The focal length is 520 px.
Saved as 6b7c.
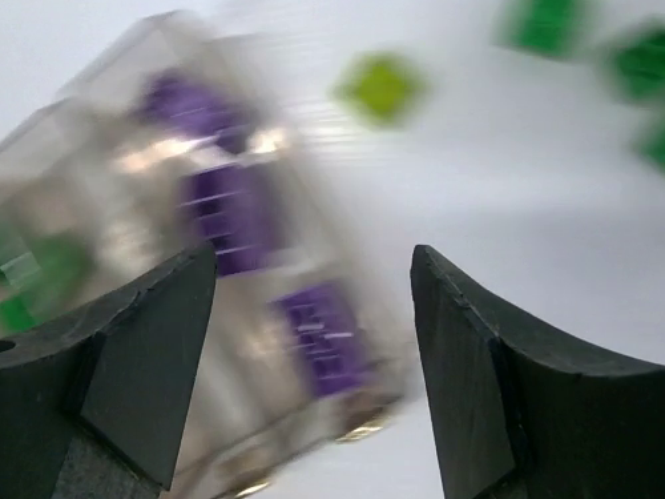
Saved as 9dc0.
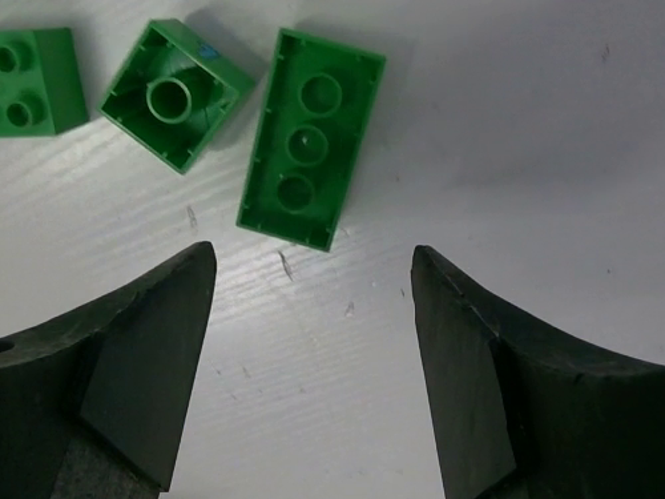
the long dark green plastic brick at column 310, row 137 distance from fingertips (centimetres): 3.7
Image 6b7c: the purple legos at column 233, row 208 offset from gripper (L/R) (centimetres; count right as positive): -5.1
